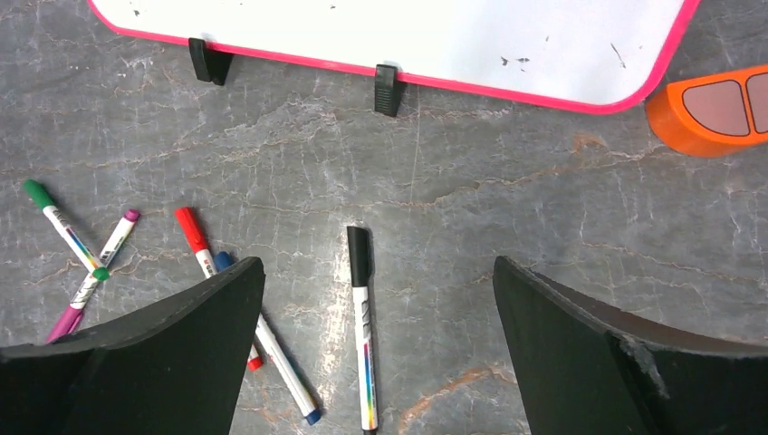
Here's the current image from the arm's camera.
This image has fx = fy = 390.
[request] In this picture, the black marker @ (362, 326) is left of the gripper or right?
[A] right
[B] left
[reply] [B] left
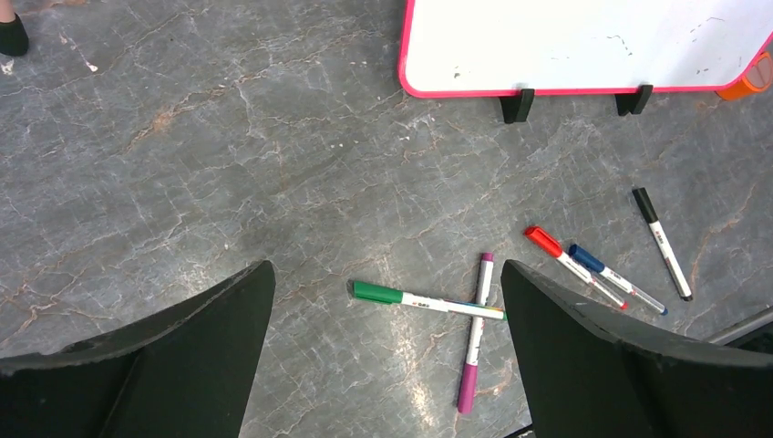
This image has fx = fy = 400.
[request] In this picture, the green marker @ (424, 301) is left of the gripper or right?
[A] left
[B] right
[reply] [B] right
